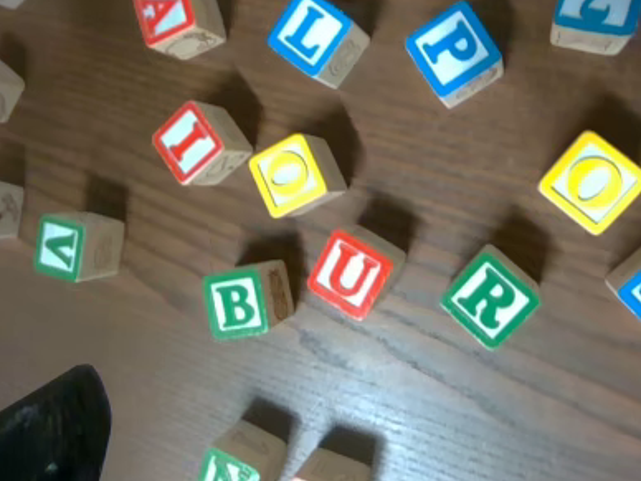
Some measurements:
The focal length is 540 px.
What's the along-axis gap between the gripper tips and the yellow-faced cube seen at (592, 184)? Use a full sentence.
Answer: Measured along the approach axis, the fingertips are short of the yellow-faced cube seen at (592, 184) by 117 mm.
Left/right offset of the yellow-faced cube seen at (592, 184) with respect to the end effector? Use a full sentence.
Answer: In the left-right direction, the yellow-faced cube seen at (592, 184) is displaced from the claw by 87 mm to the right.
